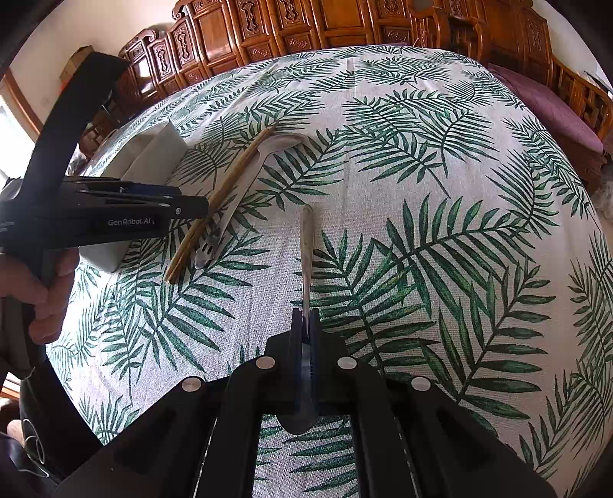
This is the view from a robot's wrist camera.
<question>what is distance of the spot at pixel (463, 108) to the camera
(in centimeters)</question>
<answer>approximately 19.8 centimeters</answer>
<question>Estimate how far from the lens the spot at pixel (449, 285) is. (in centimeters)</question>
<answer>approximately 11.8 centimeters</answer>
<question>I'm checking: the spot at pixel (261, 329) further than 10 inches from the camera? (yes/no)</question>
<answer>no</answer>
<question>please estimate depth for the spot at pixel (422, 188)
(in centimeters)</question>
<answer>approximately 15.4 centimeters</answer>
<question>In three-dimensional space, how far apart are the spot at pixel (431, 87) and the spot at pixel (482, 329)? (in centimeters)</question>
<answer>approximately 32.2 centimeters</answer>
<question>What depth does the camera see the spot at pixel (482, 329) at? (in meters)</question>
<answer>approximately 0.101 meters</answer>
